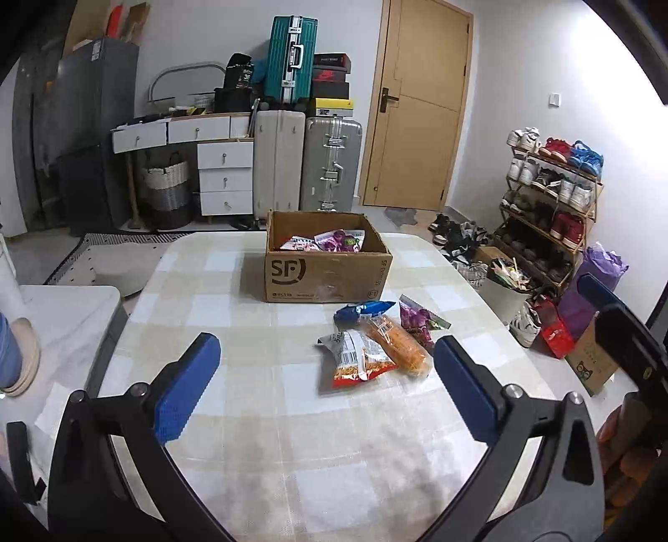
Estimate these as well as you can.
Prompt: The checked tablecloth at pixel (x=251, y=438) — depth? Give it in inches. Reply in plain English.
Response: Relative to the camera, the checked tablecloth at pixel (x=251, y=438) sits at a depth of 10.0 inches.

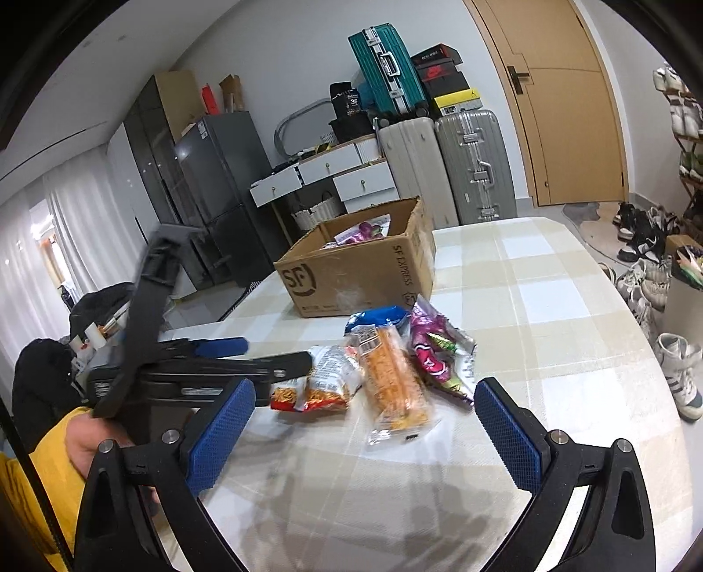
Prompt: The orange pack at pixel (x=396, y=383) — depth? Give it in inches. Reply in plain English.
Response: Relative to the camera, the orange pack at pixel (x=396, y=383) sits at a depth of 8.3 inches.

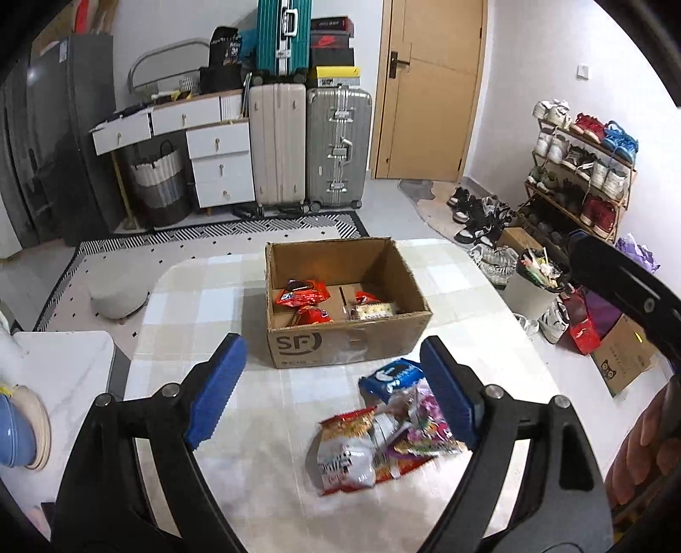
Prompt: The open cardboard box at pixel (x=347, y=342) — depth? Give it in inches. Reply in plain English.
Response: Relative to the camera, the open cardboard box at pixel (x=347, y=342) sits at a depth of 13.1 inches.

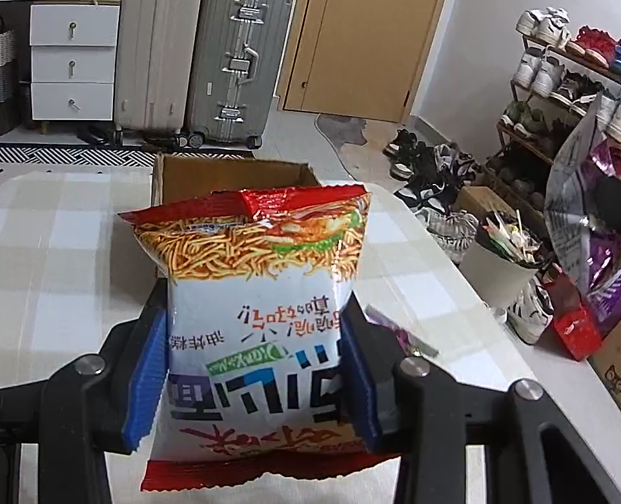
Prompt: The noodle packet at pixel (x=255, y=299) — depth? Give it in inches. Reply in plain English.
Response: Relative to the camera, the noodle packet at pixel (x=255, y=299) sits at a depth of 4.0 inches.

